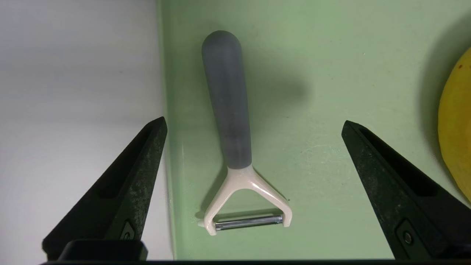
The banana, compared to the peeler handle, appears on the right side in the image.
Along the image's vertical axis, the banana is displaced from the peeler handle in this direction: down.
